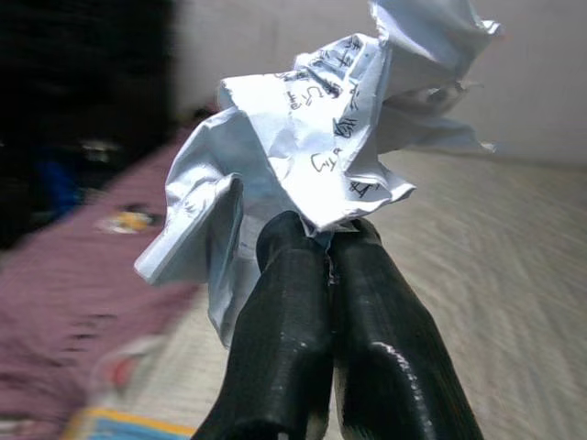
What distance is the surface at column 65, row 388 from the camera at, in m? 0.454m
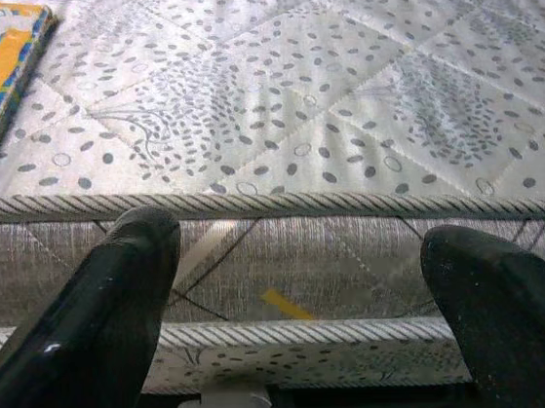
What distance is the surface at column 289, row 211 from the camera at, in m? 0.185m
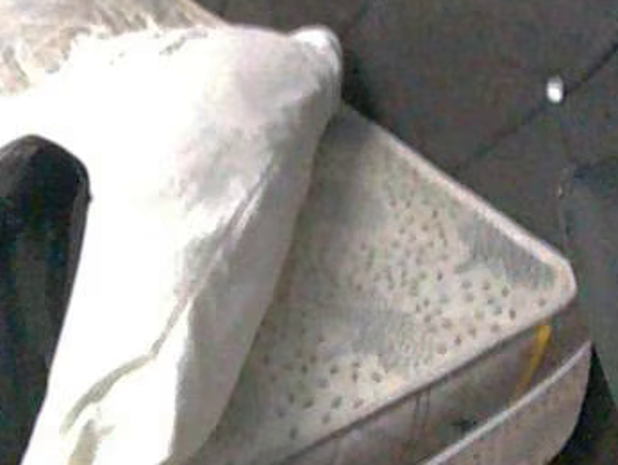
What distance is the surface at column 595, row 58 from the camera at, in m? 0.572m
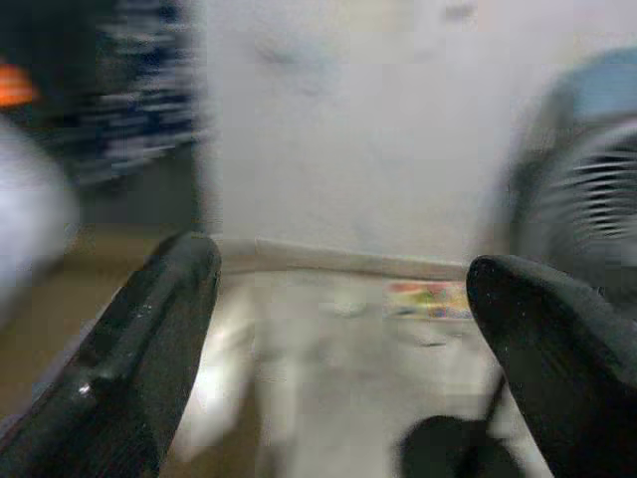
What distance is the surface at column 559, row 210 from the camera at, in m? 0.429m
